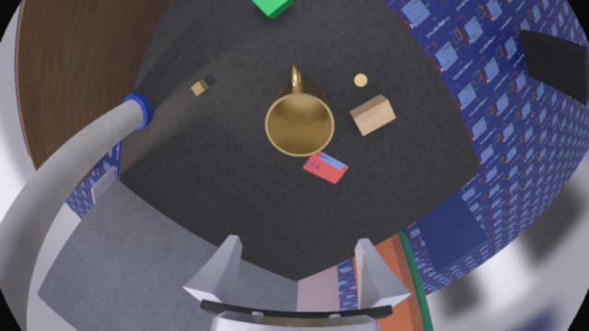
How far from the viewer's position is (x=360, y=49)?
28.1 centimetres

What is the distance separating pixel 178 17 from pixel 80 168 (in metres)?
0.31

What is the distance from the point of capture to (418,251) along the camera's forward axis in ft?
5.71

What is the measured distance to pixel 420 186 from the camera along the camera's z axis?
436 millimetres

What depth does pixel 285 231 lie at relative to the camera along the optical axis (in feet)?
1.82

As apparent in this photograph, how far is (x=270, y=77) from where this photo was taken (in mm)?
320

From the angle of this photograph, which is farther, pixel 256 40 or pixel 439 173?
pixel 439 173

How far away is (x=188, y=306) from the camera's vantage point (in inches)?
16.89

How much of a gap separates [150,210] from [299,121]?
58.3 cm

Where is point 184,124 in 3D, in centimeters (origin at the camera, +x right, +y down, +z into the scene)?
(-23.8, -8.9, 37.8)

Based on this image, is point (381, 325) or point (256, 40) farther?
point (381, 325)

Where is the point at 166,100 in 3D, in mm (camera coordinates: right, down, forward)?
(-274, -139, 347)

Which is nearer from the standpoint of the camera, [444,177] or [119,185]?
[444,177]

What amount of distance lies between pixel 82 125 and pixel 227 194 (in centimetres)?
55.3

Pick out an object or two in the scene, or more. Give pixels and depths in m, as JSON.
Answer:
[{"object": "coin", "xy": [360, 80], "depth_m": 0.310}, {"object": "card", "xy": [326, 166], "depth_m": 0.418}, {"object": "cube", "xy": [200, 87], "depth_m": 0.313}, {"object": "mug", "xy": [300, 117], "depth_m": 0.356}, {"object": "block", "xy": [373, 114], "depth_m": 0.309}]

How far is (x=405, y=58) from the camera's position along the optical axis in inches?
10.94

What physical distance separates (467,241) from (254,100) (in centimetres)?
151.8

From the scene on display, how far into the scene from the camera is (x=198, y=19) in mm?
256
